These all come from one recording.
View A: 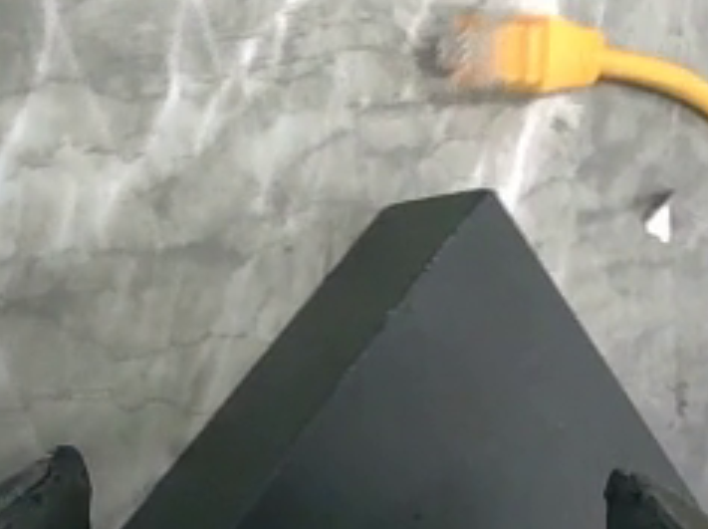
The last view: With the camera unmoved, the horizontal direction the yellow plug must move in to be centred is left.
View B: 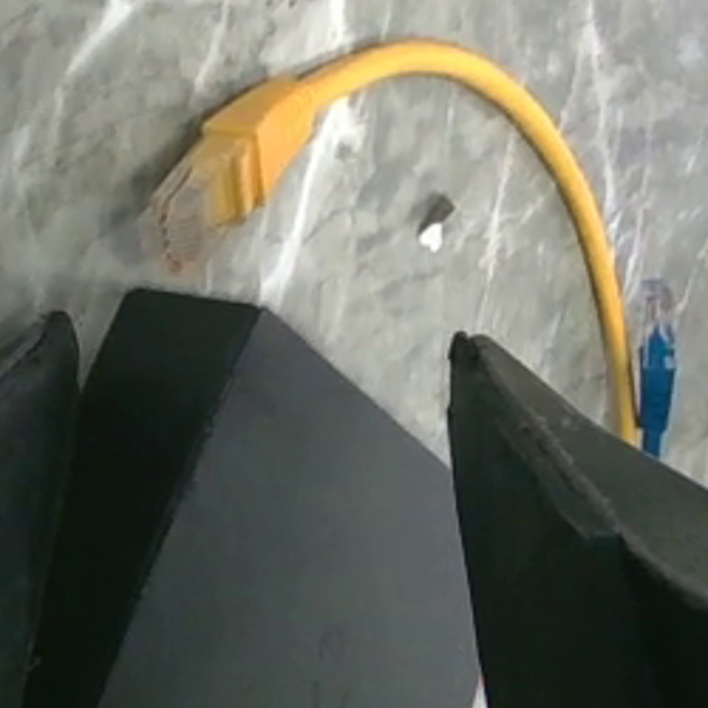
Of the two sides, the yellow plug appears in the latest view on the left.
